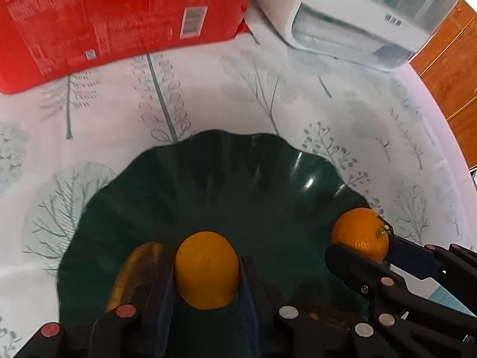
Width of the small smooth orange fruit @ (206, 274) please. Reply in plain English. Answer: Somewhere near 2.9cm.
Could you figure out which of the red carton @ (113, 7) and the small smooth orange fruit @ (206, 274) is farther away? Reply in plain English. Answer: Farther: the red carton
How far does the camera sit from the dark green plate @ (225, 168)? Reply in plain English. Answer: Maybe 17.5cm.
